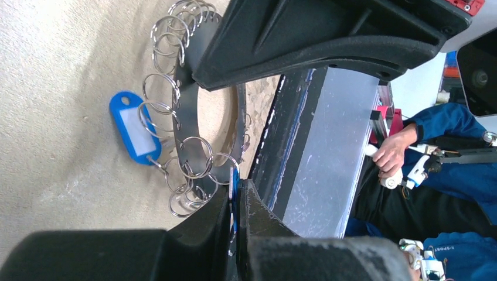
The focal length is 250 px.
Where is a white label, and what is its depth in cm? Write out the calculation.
Pixel: (140, 137)
Opposite edges: (129, 108), (147, 152)
Size in the image = sqrt((147 - 129)**2 + (152 - 108)**2) = 48 px
Physical size ~ 3.2 cm
Depth = focal length * physical size / size in the image = 250 * 3.2 / 48 = 16.7 cm
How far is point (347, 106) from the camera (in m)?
0.55
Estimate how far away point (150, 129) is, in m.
0.17
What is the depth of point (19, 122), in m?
0.12
